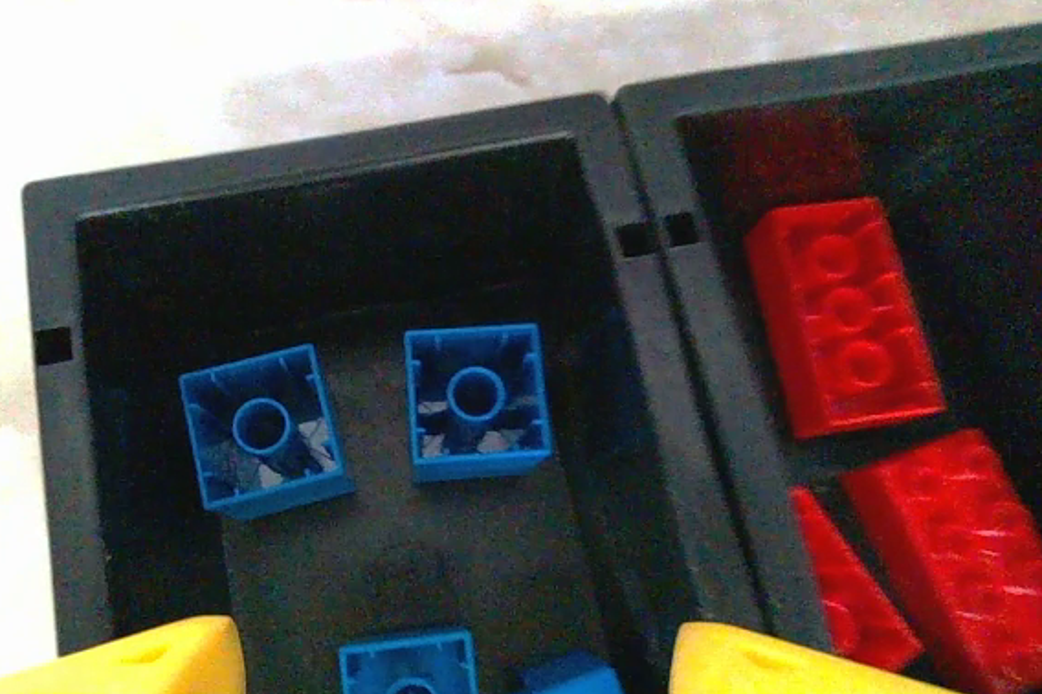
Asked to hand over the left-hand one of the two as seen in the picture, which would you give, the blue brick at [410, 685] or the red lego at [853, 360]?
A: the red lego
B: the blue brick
B
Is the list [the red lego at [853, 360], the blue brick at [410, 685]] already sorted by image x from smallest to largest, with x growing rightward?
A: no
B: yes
A
